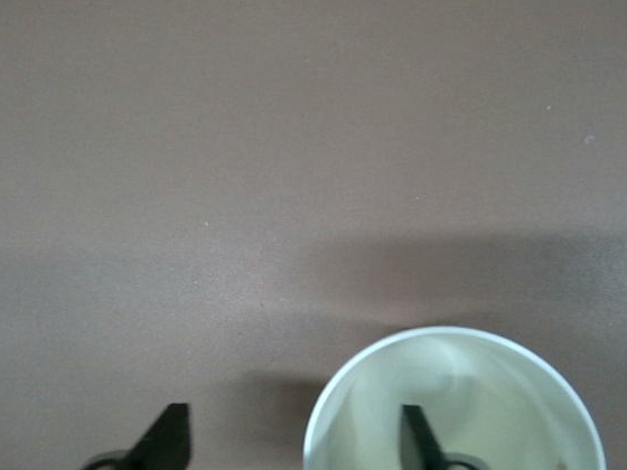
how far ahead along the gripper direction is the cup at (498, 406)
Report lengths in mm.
12 millimeters
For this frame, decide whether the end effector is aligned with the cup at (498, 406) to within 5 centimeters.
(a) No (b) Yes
a
